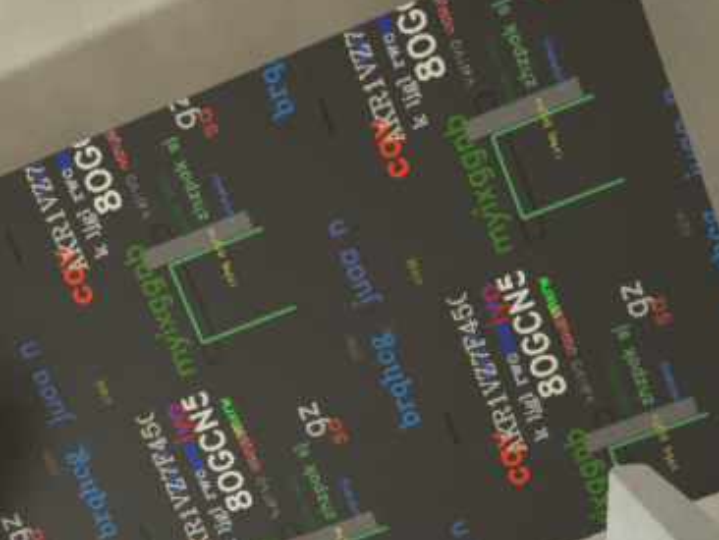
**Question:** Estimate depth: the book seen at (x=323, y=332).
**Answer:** 210mm, roughly.

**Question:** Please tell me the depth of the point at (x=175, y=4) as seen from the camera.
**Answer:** Somewhere near 213mm.

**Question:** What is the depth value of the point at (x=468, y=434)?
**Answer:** Maybe 220mm.

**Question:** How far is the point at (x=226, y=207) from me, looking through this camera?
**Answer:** The depth is 201mm.

